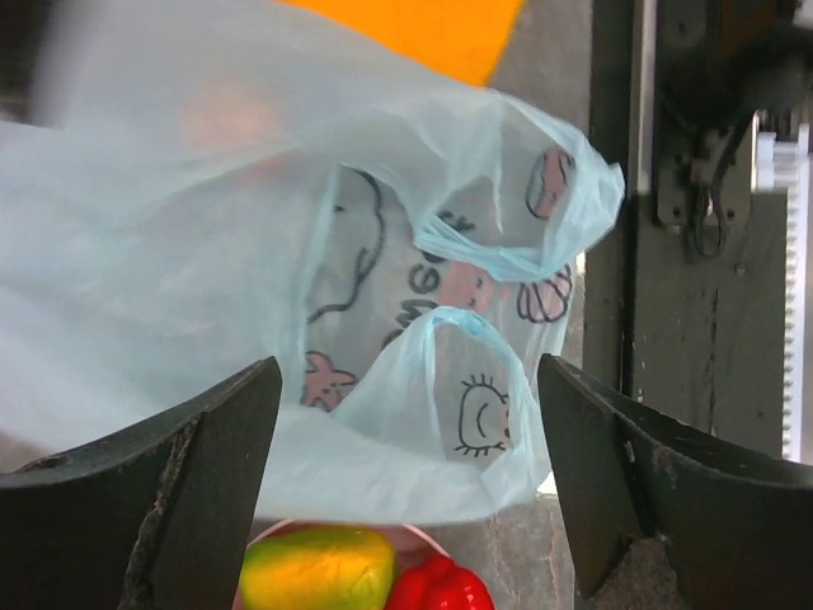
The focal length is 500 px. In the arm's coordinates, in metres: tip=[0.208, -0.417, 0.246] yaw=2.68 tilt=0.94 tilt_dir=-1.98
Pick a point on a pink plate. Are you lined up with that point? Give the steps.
Pink plate: at (413, 545)
Where the gripper would land if lowered vertically: (434, 349)
Offset right in the picture ≈ -0.014 m
Offset up in the picture ≈ -0.138 m
Picture right, in the arm's axes = (cos(yaw), sin(yaw)) = (cos(2.68), sin(2.68)) = (-0.895, 0.445)
Picture up, in the arm's axes = (-sin(yaw), cos(yaw)) = (-0.445, -0.895)
Move = offset right × picture right + offset up × picture up = -0.014 × (-0.895, 0.445) + (-0.138) × (-0.445, -0.895) = (0.074, 0.117) m
Target = tip + move = (0.208, -0.417) + (0.074, 0.117) = (0.282, -0.300) m
Distance to move = √(0.074² + 0.117²) = 0.138 m
Lined up (within 0.02 m)? 0.138 ≥ 0.02, so no
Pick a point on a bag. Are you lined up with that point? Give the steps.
Bag: at (272, 242)
Where the gripper would land if lowered vertically: (434, 349)
Offset right in the picture ≈ -0.123 m
Offset up in the picture ≈ 0.082 m
Picture right, in the arm's axes = (cos(yaw), sin(yaw)) = (cos(2.68), sin(2.68)) = (-0.895, 0.445)
Picture up, in the arm's axes = (-sin(yaw), cos(yaw)) = (-0.445, -0.895)
Move = offset right × picture right + offset up × picture up = -0.123 × (-0.895, 0.445) + 0.082 × (-0.445, -0.895) = (0.074, -0.128) m
Target = tip + move = (0.208, -0.417) + (0.074, -0.128) = (0.282, -0.545) m
Distance to move = √(0.074² + (-0.128)²) = 0.148 m
Lined up (within 0.02 m)? 0.148 ≥ 0.02, so no
